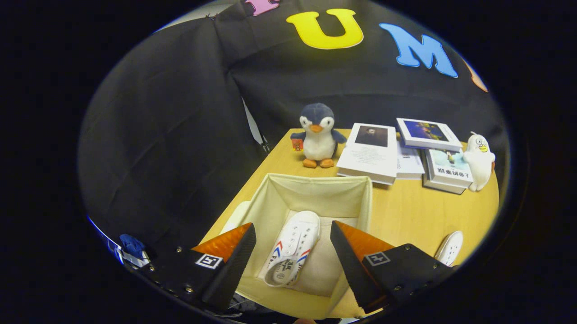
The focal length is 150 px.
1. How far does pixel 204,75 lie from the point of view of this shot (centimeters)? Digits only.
56.6
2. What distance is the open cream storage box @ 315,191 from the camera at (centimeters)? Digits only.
28.1
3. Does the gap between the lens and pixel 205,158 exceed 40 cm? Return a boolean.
true
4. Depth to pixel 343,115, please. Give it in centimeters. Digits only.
70.9
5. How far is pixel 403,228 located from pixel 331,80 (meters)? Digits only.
0.735
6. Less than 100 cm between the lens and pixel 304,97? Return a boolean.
true
